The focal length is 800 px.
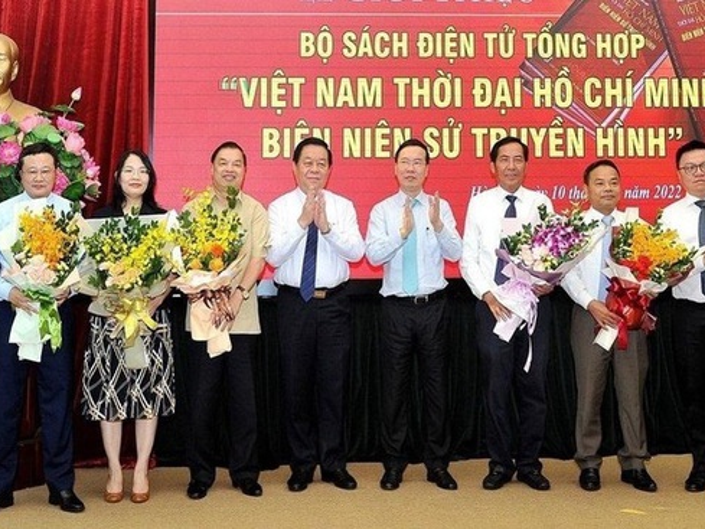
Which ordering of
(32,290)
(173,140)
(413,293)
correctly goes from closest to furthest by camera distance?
(32,290) < (413,293) < (173,140)

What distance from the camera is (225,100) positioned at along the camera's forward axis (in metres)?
4.34

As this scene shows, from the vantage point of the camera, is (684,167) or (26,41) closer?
(684,167)

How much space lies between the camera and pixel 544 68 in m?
4.37

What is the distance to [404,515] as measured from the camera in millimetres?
3121

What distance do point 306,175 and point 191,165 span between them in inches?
40.4

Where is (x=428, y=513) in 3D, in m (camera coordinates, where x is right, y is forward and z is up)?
(0.30, 3.13, -0.98)

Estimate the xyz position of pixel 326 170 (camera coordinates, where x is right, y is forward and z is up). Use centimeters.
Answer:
(-11, 357, 42)

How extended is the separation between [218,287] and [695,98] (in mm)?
2889

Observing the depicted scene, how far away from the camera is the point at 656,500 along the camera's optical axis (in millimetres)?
3290

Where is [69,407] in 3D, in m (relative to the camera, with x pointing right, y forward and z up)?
(-1.15, 3.32, -0.58)

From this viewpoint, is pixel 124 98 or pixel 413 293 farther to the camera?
pixel 124 98

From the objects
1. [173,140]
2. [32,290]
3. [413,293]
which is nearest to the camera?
[32,290]

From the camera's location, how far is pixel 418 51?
172 inches

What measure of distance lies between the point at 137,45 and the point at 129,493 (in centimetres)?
234

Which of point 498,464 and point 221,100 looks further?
point 221,100

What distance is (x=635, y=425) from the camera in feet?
11.6

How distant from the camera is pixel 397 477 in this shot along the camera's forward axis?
360 centimetres

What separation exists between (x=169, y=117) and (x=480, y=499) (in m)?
2.52

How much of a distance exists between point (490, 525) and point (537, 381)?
0.78m

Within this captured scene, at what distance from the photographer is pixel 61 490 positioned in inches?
129

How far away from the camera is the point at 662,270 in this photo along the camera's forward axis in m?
3.25

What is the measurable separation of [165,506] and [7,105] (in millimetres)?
2132
